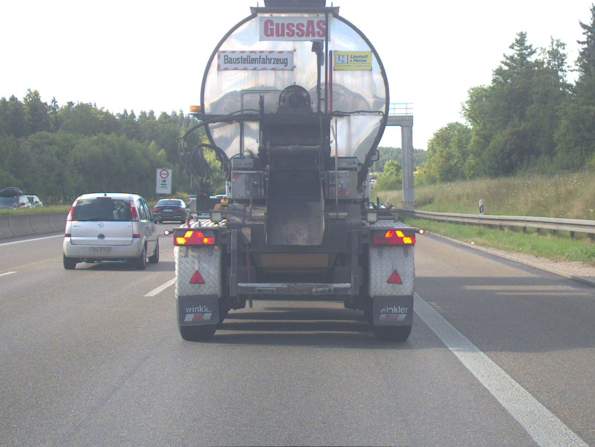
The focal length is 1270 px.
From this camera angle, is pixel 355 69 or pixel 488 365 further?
pixel 355 69

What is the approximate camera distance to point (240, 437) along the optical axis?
7956 millimetres

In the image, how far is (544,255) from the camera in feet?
105

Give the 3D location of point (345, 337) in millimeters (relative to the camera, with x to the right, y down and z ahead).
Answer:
(517, 1215, 13725)

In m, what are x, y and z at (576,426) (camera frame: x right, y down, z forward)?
(1.86, 1.34, 8.51)

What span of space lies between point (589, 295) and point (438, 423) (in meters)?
11.5

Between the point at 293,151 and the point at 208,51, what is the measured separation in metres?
1.33

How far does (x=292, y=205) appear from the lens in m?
12.9

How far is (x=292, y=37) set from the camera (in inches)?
523

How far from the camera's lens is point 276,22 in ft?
43.6

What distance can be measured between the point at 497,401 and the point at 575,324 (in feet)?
19.5

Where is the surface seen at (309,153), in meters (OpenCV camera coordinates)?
(0.13, -0.71, 12.97)

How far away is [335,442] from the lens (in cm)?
787

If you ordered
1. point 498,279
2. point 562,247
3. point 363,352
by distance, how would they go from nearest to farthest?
point 363,352 < point 498,279 < point 562,247

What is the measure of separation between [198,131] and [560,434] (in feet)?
18.9

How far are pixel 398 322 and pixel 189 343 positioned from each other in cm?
220

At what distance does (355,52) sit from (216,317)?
309 cm

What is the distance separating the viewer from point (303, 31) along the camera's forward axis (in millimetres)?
13168

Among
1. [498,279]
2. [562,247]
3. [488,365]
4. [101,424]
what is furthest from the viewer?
[562,247]

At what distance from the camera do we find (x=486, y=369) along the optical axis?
1120 centimetres

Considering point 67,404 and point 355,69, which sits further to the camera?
point 355,69

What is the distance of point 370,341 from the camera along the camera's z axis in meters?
13.3

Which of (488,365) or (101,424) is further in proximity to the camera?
(488,365)
